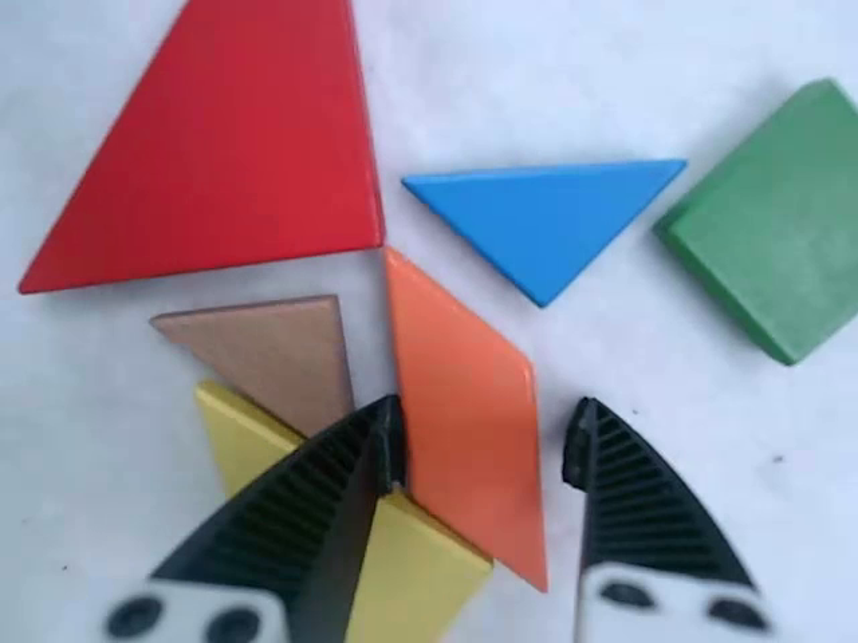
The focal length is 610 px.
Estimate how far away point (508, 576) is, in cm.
14.0
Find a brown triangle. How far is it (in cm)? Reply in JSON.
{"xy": [275, 356], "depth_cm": 11.6}
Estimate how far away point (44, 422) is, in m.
0.135
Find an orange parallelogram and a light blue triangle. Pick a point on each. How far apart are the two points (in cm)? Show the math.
Orange parallelogram: at (463, 375), depth: about 11.8 cm
Light blue triangle: at (543, 221), depth: about 10.6 cm
Difference in the image plane: about 3.1 cm
Depth difference = 11.8 - 10.6 = 1.2 cm
Straight-line distance = sqrt(difference in the image plane^2 + depth difference^2) = sqrt(3.1^2 + 1.2^2) = 3.3 cm
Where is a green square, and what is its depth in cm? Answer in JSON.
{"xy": [778, 221], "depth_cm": 10.2}
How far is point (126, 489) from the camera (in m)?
0.139
